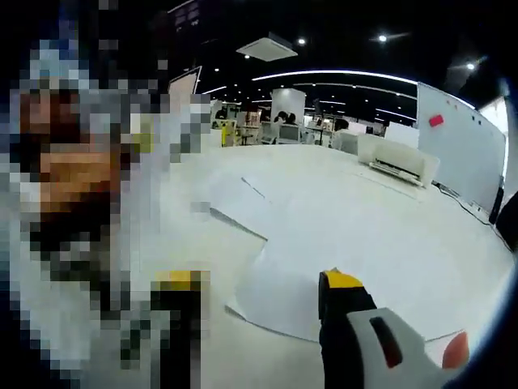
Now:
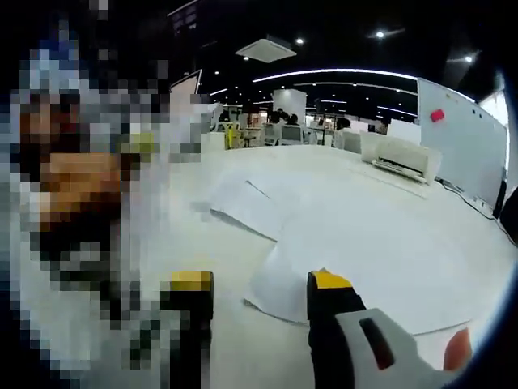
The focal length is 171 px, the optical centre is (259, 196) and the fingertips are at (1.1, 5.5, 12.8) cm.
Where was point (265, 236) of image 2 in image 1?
[256, 234]
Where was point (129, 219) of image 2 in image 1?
[126, 210]
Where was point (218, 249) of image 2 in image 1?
[210, 246]
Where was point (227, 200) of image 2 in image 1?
[221, 197]
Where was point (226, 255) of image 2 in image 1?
[217, 253]
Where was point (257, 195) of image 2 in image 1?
[252, 193]
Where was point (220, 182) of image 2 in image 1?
[216, 179]
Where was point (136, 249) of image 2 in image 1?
[128, 245]
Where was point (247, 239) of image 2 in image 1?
[238, 237]
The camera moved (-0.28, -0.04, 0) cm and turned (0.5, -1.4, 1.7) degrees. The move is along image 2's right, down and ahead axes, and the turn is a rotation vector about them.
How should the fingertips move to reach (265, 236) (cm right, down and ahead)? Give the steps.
Same point in image 1: (256, 234)
Lens distortion: small
Corrected for the turn = (256, 234) rotated by (-0.5, 1.4, -1.7) degrees = (261, 236)
Shift in x = 261 - 265 = -4 px, too small to triangulate
Depth ≈ 17.6 cm
Right of the camera = (x - centre x) × depth / focal length = (265 - 259) × 17.6 / 171 = 0.6 cm
Down from the camera = (y - centre y) × depth / focal length = (236 - 196) × 17.6 / 171 = 4.1 cm
From the fingertips = (right, down, depth) - fingertips = (0.6, 4.1, 17.6) - (1.1, 5.5, 12.8) = (-0.5, -1.4, 4.8) cm
If I closed now, would that point be between the fingertips? no
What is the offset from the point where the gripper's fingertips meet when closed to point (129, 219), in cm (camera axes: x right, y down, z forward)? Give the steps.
Same point in image 1: (126, 210)
Lens distortion: too large to triangulate
Depth ≈ 17.9 cm
Right of the camera ≈ -17.5 cm
Down from the camera ≈ 3.1 cm
From the fingertips = (right, down, depth) - fingertips = (-17.5, 3.1, 17.9) - (1.1, 5.5, 12.8) = (-18.6, -2.4, 5.1) cm
If I closed now, would that point be between the fingertips? no
